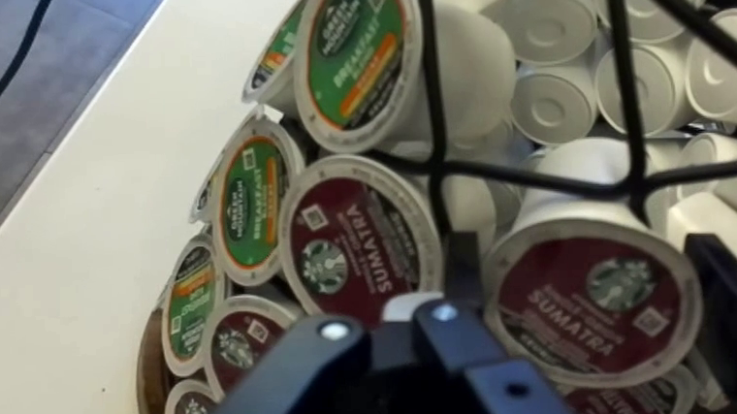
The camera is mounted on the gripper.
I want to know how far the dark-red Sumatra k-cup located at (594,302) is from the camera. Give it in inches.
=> 6.0 inches
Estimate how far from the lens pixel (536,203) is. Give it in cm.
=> 15.3 centimetres
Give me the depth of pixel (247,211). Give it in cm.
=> 22.1 centimetres
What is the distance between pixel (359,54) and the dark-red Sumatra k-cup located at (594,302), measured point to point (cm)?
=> 8.3 centimetres
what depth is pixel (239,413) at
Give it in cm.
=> 9.9 centimetres
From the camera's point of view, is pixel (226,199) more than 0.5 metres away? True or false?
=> false
